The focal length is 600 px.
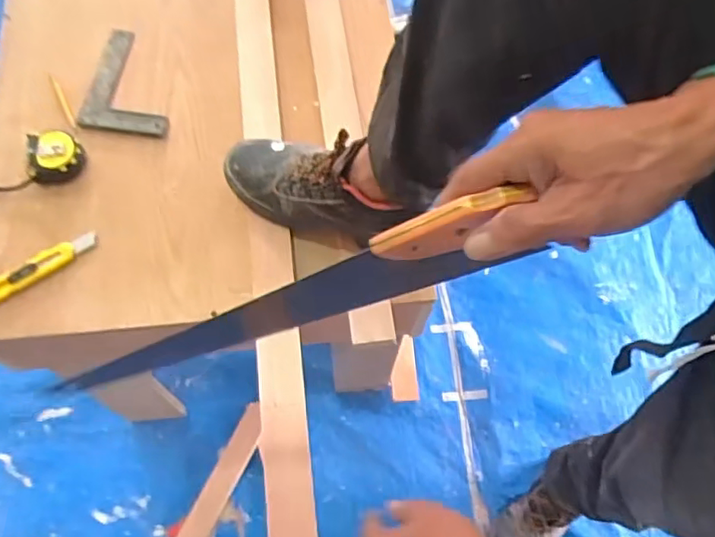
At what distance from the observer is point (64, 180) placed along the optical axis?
2.637 feet

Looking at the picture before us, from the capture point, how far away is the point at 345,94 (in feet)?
2.990

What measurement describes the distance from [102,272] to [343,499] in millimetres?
736

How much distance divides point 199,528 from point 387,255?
1.053m

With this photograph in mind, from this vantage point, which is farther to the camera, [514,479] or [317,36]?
[514,479]

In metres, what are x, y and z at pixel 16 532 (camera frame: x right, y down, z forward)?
(-0.698, 0.539, 1.230)

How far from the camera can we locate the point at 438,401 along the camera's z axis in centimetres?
135.9

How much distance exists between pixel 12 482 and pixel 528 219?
1.327 m

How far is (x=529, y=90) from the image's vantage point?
48.8cm

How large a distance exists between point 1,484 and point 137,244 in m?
0.820

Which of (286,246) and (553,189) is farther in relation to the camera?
(286,246)

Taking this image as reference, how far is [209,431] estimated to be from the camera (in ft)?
4.378

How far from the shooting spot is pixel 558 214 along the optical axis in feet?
1.089

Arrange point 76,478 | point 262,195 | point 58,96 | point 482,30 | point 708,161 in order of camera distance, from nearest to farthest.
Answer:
point 708,161 < point 482,30 < point 262,195 < point 58,96 < point 76,478

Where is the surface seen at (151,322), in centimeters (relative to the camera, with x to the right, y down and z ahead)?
(-25.8, 6.7, 75.4)

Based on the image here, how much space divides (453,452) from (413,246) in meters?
1.037

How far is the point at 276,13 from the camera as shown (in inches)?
35.73

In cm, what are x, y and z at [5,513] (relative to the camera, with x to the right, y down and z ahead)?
(-72.8, 50.6, 124.4)

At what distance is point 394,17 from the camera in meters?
1.696

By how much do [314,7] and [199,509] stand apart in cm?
98.5

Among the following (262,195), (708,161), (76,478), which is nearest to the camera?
(708,161)

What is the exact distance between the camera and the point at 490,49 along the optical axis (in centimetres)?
45.4

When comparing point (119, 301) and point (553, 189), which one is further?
point (119, 301)
